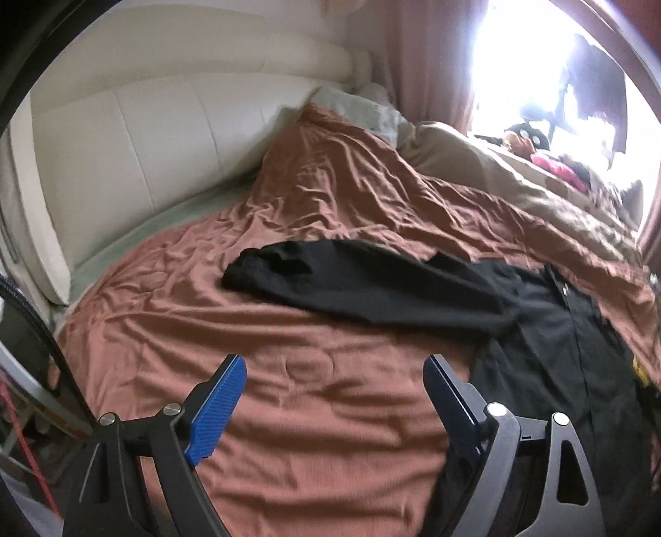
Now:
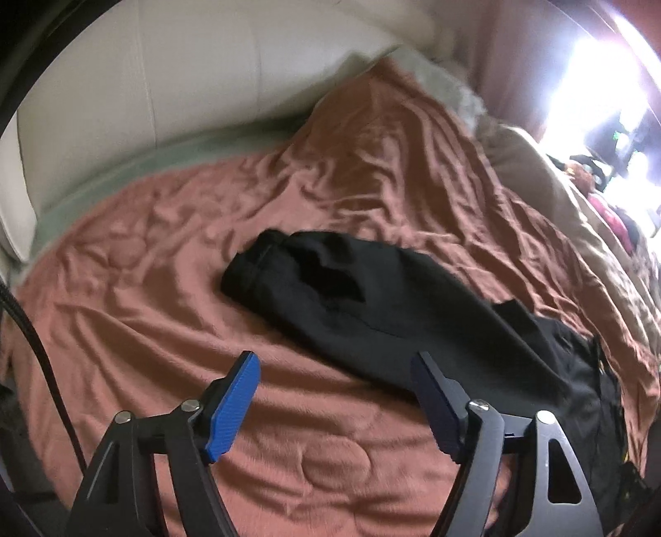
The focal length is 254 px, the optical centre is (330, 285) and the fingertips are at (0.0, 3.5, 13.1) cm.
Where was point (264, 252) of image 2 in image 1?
[244, 260]
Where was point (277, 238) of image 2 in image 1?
[252, 252]
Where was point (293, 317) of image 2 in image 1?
[269, 288]
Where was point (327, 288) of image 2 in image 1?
[287, 271]
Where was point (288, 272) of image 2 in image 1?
[261, 267]
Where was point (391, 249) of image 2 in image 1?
[328, 241]
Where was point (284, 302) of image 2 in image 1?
[262, 282]
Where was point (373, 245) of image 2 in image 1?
[315, 242]
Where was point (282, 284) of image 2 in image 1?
[259, 274]
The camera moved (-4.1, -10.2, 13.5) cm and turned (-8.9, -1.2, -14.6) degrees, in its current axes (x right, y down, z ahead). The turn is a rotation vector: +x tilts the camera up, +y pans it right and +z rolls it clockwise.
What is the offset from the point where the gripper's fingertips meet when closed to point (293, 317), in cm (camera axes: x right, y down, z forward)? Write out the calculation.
Match in image 1: (269, 288)
Lens distortion: small
Corrected for the turn = (269, 288) rotated by (8.9, 1.2, 14.6) degrees = (280, 234)
Disparity in y = 234 − 317 = -83 px
Pixels from centre = 234 − 285 = -51 px
Depth = (focal length × move down − pixels from centre × move ahead) ÷ disparity = (254 × (-10.2) − (-51) × 13.5) ÷ (-83) = (-2590.8 − (-688.5)) ÷ (-83) = -1902.3 ÷ (-83) = 22.9 cm
Right of the camera = (x − centre x) × depth ÷ focal length = (293 − 330) × 22.9 ÷ 254 = -3.3 cm
Down from the camera = (y − centre y) × depth ÷ focal length = (317 − 285) × 22.9 ÷ 254 = 2.9 cm
From the fingertips = (right, down, depth) − fingertips = (-3.3, 2.9, 22.9) − (0.0, 3.5, 13.1) = (-3.3, -0.6, 9.8) cm
Between the fingers? no
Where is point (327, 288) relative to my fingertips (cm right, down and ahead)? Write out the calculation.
Match in image 1: (287, 271)
Lens distortion: small
Corrected for the turn = (287, 271) rotated by (8.9, 1.2, 14.6) degrees = (302, 221)
Disparity in y = 221 − 288 = -67 px
Pixels from centre = 221 − 285 = -64 px
Depth = (focal length × move down − pixels from centre × move ahead) ÷ disparity = (254 × (-10.2) − (-64) × 13.5) ÷ (-67) = (-2590.8 − (-864)) ÷ (-67) = -1726.8 ÷ (-67) = 25.8 cm
Right of the camera = (x − centre x) × depth ÷ focal length = (327 − 330) × 25.8 ÷ 254 = -0.3 cm
Down from the camera = (y − centre y) × depth ÷ focal length = (288 − 285) × 25.8 ÷ 254 = 0.3 cm
From the fingertips = (right, down, depth) − fingertips = (-0.3, 0.3, 25.8) − (0.0, 3.5, 13.1) = (-0.3, -3.2, 12.7) cm
Between the fingers? no
